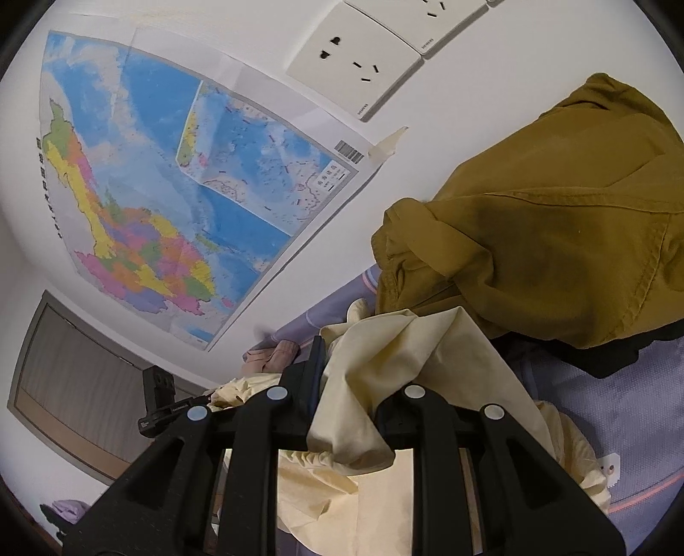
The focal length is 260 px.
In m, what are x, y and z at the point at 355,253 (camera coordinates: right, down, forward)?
(0.015, -0.032, 0.332)

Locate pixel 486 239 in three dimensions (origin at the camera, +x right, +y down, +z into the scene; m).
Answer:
(0.089, -0.025, 0.147)

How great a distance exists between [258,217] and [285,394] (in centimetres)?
26.4

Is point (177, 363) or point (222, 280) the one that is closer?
point (222, 280)

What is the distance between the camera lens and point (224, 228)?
1.055ft

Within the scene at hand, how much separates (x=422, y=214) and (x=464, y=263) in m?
0.049

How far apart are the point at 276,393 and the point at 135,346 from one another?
1.588 metres

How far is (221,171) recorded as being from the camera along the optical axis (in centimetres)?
24.9

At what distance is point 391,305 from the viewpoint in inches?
8.87

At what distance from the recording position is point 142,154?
0.739 ft

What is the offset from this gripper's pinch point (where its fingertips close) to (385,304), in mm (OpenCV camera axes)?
(37, -14, 104)

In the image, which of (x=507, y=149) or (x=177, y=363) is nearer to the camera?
(x=507, y=149)

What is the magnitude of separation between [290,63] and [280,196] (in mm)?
146

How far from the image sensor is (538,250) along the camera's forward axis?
0.358 ft

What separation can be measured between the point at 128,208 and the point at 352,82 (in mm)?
370

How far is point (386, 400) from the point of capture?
81 mm

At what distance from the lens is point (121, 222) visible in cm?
32.5

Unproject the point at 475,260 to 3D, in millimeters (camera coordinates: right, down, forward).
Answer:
(85, -12, 155)

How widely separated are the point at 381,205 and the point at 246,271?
0.243 metres

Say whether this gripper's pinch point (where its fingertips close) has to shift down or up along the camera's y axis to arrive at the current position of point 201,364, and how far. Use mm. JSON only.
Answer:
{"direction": "down", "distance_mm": 344}

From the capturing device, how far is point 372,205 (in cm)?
26.7

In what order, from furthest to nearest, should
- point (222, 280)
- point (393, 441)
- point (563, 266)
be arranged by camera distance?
point (222, 280) → point (563, 266) → point (393, 441)

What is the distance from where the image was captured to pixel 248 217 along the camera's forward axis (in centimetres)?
30.3

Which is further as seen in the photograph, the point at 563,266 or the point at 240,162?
the point at 240,162

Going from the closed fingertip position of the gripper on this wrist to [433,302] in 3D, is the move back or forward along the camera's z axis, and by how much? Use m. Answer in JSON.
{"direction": "forward", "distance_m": 0.053}

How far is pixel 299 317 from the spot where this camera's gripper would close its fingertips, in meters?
0.365

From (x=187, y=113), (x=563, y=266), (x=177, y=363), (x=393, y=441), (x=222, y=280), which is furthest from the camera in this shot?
(x=177, y=363)
